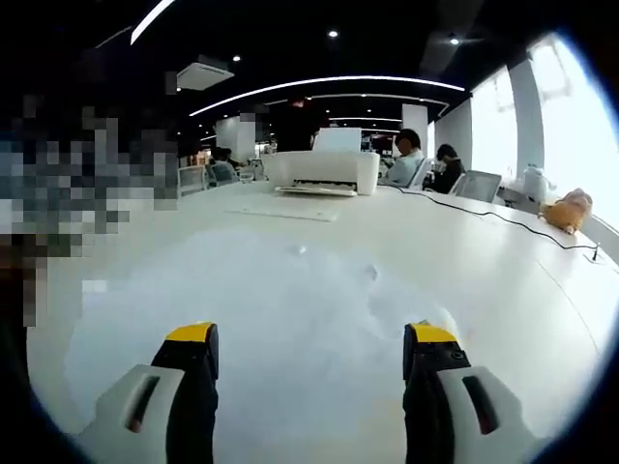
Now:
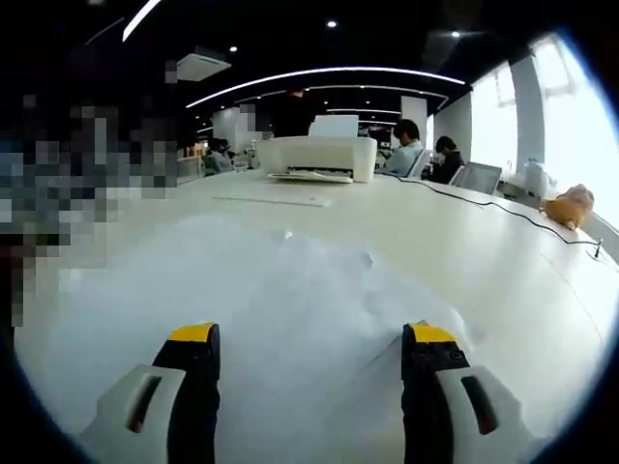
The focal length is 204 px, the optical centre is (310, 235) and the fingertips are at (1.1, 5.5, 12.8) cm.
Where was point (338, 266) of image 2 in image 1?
[343, 277]
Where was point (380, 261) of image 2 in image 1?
[384, 272]
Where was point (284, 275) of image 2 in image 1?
[293, 286]
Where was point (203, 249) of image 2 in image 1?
[214, 264]
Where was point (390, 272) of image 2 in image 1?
[393, 282]
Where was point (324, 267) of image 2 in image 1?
[330, 278]
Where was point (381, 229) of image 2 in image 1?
[382, 243]
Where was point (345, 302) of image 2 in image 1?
[349, 311]
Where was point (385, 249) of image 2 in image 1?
[388, 261]
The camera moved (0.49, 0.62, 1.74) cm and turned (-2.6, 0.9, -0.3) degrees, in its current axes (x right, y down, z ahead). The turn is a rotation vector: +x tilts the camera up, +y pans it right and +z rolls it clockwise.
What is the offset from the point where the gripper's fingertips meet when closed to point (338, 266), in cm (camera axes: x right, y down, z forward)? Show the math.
In image 1: (343, 277)
Lens distortion: small
Without the rotation = (343, 277) rotated by (2.6, -0.9, 0.3) degrees = (339, 268)
Parallax in y = 268 - 266 = 2 px, too small to triangulate
Depth ≈ 18.9 cm
Right of the camera = (x - centre x) * depth / focal length = (338 - 310) * 18.9 / 204 = 2.6 cm
Down from the camera = (y - centre y) * depth / focal length = (266 - 235) * 18.9 / 204 = 2.9 cm
Offset = (right, down, depth) - fingertips = (2.6, 2.9, 18.9) - (1.1, 5.5, 12.8) = (1.5, -2.6, 6.1) cm
Would closing now pinch that exact spot? no
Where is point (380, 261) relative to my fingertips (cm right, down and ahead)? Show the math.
In image 1: (384, 272)
Lens distortion: small
Without the rotation = (384, 272) rotated by (2.6, -0.9, 0.3) degrees = (380, 263)
Parallax in y = 263 - 261 = 2 px, too small to triangulate
Depth ≈ 19.6 cm
Right of the camera ≈ 7.1 cm
Down from the camera ≈ 2.7 cm
Offset = (right, down, depth) - fingertips = (7.1, 2.7, 19.6) - (1.1, 5.5, 12.8) = (6.0, -2.8, 6.8) cm
Would closing now pinch that exact spot? no
